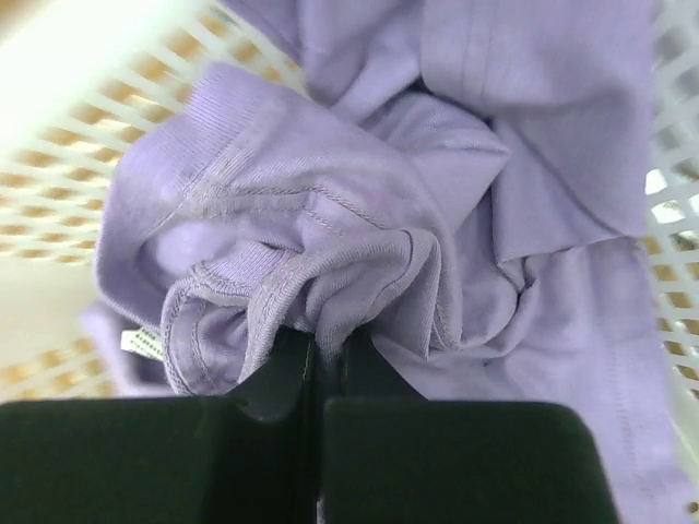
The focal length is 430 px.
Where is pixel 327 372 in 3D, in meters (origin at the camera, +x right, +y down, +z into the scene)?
(-0.006, 0.024, 0.093)

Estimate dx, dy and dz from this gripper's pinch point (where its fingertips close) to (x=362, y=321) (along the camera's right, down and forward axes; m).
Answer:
(0.008, -0.006, -0.043)

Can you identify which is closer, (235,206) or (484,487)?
(484,487)

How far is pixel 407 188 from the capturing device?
11.2cm

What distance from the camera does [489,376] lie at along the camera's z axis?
157mm

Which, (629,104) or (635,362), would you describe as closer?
(629,104)

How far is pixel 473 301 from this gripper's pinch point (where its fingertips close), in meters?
0.049

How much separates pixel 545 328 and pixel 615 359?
3.1 cm

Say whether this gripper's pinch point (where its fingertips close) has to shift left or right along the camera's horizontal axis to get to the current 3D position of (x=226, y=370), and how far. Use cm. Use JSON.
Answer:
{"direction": "left", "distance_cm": 2.7}

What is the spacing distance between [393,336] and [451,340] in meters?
0.018

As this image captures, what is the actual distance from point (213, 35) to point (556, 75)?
9.6cm

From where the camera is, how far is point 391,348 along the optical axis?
118mm

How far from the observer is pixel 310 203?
11.1 centimetres

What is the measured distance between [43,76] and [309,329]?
0.086 m

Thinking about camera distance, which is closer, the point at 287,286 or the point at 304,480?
the point at 304,480

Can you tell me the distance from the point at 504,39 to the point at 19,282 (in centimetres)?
17.8

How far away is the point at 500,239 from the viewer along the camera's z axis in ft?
0.497

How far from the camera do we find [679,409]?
0.164 metres

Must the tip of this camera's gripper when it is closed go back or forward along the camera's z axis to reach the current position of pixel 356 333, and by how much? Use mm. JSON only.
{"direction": "back", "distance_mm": 34}

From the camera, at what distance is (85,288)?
0.571 ft

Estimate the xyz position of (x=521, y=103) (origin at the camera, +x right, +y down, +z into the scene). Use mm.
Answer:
(52, -49, 130)

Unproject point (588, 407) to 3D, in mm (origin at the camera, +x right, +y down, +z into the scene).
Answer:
(90, 55, 161)

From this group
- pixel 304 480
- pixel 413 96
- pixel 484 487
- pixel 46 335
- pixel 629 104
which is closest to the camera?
pixel 484 487

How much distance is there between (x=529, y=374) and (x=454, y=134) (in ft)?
0.302

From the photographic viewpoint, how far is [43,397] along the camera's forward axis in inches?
6.52

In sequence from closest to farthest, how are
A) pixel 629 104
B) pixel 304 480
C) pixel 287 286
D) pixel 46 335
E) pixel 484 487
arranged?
pixel 484 487
pixel 304 480
pixel 287 286
pixel 629 104
pixel 46 335

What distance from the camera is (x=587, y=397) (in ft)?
0.529
